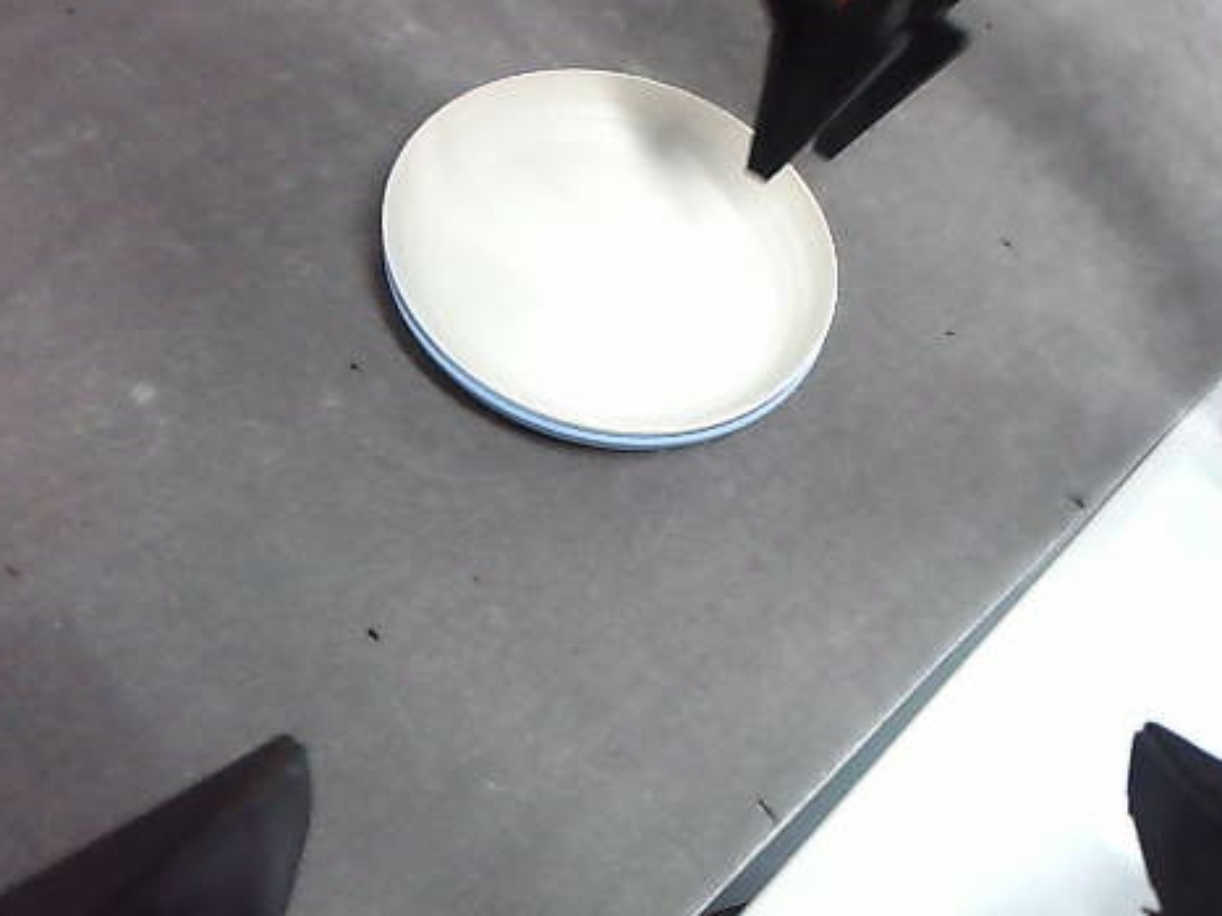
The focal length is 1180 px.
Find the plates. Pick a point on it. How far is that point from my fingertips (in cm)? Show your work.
Where the fingertips would meet: pixel (733, 762), depth ~ 12.3 cm
Plates: pixel (603, 242), depth ~ 55.6 cm
Ahead = object depth - fingertip depth = 55.6 - 12.3 = 43.3 cm
Right of the fingertips ~ -5.8 cm
Down from the fingertips ~ -14.0 cm
Straight-line distance = sqrt(ahead**2 + right**2 + down**2) = sqrt(43.3**2 + (-5.8)**2 + (-14.0)**2) = 45.9 cm
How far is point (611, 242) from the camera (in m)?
0.557
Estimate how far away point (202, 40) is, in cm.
57.2
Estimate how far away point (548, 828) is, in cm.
41.7
